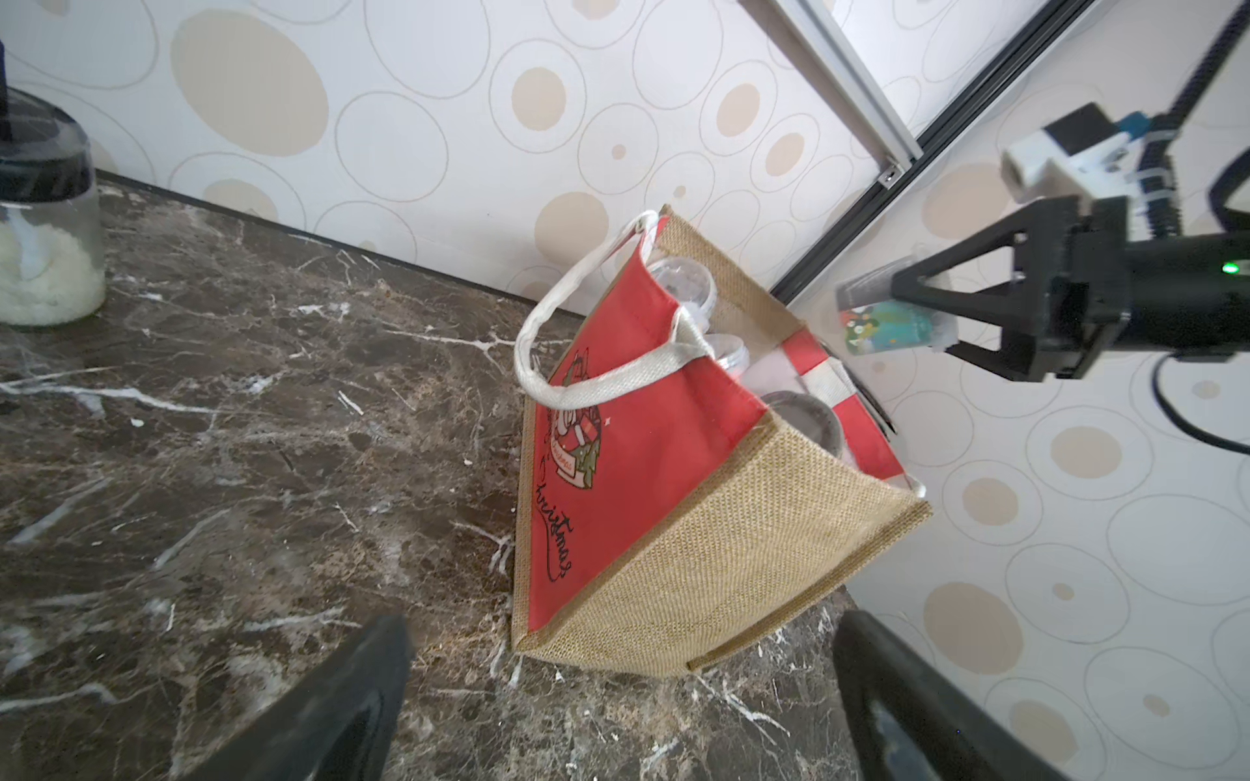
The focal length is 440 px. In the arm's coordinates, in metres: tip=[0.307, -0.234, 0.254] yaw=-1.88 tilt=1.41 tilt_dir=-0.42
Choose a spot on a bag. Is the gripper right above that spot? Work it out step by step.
Bag: at (692, 519)
Going straight down, the gripper lands: below the image
Offset right in the image ≈ 0.094 m
Offset up in the image ≈ 0.104 m
Image right, in the arm's axes = (cos(yaw), sin(yaw)) = (cos(-1.88), sin(-1.88)) = (-0.304, -0.953)
Image up, in the arm's axes = (-sin(yaw), cos(yaw)) = (0.953, -0.304)
Move = offset right × image right + offset up × image up = 0.094 × (-0.304, -0.953) + 0.104 × (0.953, -0.304) = (0.071, -0.121) m
New position = tip + move = (0.307, -0.234) + (0.071, -0.121) = (0.378, -0.355) m
Length of the move = √(0.071² + (-0.121)²) = 0.140 m
Lined up (within 0.02 m)? 0.140 ≥ 0.02, so no
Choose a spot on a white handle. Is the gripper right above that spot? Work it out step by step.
White handle: at (687, 345)
Going straight down, the gripper lands: below the image
Offset right in the image ≈ 0.046 m
Offset up in the image ≈ 0.150 m
Image right, in the arm's axes = (cos(yaw), sin(yaw)) = (cos(-1.88), sin(-1.88)) = (-0.304, -0.953)
Image up, in the arm's axes = (-sin(yaw), cos(yaw)) = (0.953, -0.304)
Move = offset right × image right + offset up × image up = 0.046 × (-0.304, -0.953) + 0.150 × (0.953, -0.304) = (0.129, -0.089) m
New position = tip + move = (0.307, -0.234) + (0.129, -0.089) = (0.436, -0.323) m
Length of the move = √(0.129² + (-0.089)²) = 0.157 m
Lined up (within 0.02 m)? 0.157 ≥ 0.02, so no
